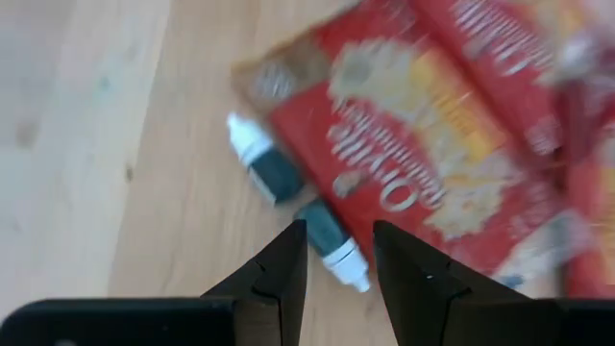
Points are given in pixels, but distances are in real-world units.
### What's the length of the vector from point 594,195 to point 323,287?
around 15.9 centimeters

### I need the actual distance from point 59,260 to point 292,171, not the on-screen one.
around 11.5 centimeters

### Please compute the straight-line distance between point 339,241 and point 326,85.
around 8.0 centimeters

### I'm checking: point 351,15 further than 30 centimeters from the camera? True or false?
false

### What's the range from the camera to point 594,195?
around 17.2 centimeters

